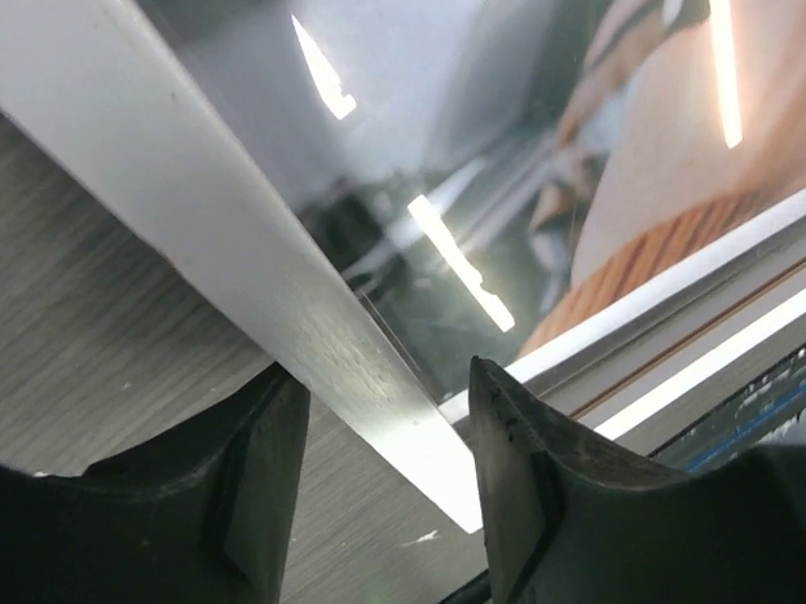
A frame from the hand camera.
Is the white bar @ (60, 51) positioned to the left or right of the gripper in this frame? left
